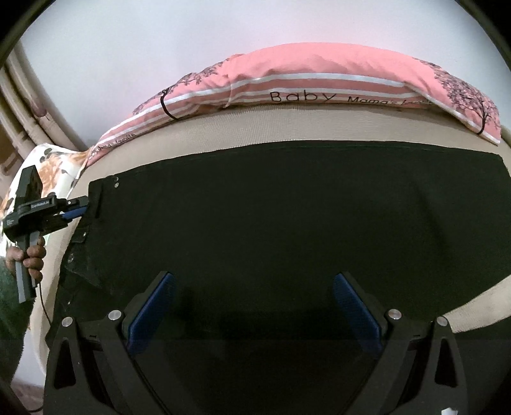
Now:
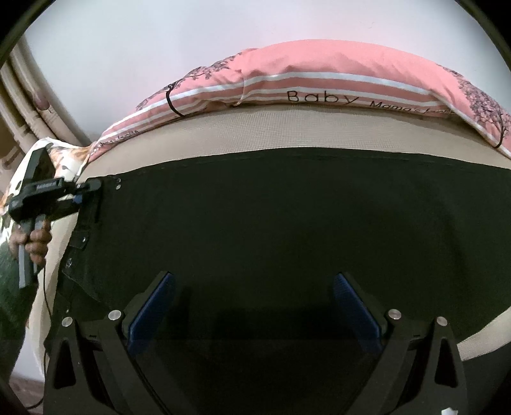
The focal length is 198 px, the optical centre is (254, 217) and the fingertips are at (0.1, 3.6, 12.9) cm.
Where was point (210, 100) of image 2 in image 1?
[201, 103]
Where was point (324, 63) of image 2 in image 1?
[302, 65]
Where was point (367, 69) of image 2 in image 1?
[342, 67]
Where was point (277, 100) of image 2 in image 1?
[262, 101]
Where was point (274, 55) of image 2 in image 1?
[257, 60]
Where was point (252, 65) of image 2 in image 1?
[238, 70]
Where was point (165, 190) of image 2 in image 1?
[161, 185]
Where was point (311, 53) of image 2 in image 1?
[291, 56]
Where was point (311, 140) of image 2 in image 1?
[293, 135]
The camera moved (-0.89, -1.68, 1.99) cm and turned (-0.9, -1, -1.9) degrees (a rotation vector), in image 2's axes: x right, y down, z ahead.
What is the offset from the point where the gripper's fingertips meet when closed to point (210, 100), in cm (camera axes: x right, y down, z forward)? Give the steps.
In image 1: (201, 103)
Lens distortion: too large to triangulate
Depth by eye ≈ 24.9 cm
Right of the camera ≈ -6.5 cm
Down from the camera ≈ -17.2 cm
Offset = (right, down, depth) − fingertips = (-6.5, -17.2, 24.9) − (0.1, 3.6, 12.9) = (-6.6, -20.8, 12.0) cm
Between the fingers? no
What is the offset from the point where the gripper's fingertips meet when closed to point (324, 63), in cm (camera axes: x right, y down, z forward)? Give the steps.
In image 1: (302, 65)
Lens distortion: too large to triangulate
Depth by eye ≈ 16.6 cm
Right of the camera ≈ 8.1 cm
Down from the camera ≈ -17.8 cm
Offset = (right, down, depth) − fingertips = (8.1, -17.8, 16.6) − (0.1, 3.6, 12.9) = (8.0, -21.4, 3.7) cm
Between the fingers? no
